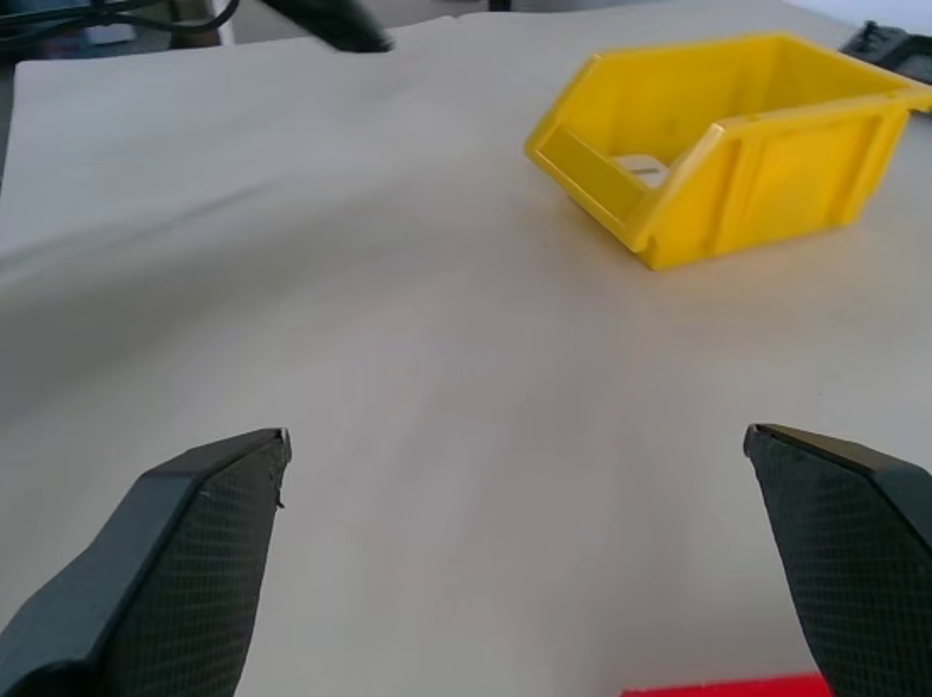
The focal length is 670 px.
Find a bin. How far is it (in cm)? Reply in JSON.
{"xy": [703, 148], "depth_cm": 30.9}
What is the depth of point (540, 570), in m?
0.23
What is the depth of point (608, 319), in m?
0.34
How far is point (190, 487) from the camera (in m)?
0.07
